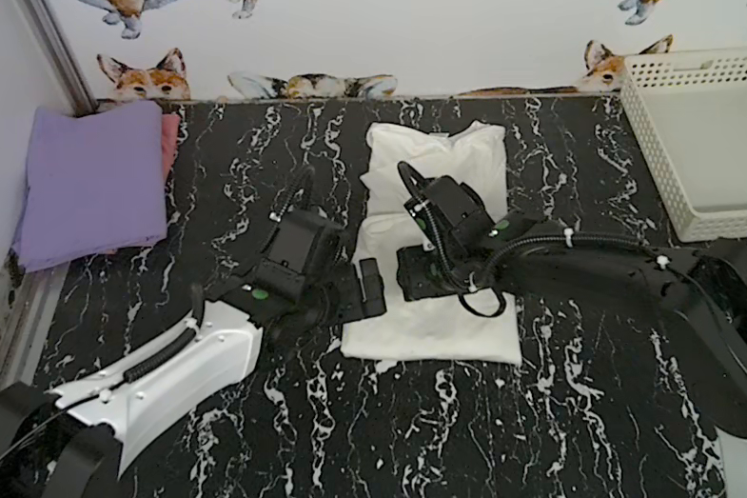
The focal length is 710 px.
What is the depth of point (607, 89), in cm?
128.2
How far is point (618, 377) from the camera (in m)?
0.92
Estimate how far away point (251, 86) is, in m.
1.26
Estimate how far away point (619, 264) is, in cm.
60.1
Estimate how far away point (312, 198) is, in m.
1.11
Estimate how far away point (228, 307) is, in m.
0.62
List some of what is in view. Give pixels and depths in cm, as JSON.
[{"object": "white plastic basket", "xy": [737, 151], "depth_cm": 112.4}, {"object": "folded pink t-shirt", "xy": [169, 123], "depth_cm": 118.6}, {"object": "folded purple t-shirt", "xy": [95, 184], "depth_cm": 107.1}]
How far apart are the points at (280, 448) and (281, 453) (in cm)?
0.7
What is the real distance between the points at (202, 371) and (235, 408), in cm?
37.8
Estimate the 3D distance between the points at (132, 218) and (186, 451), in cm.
35.2
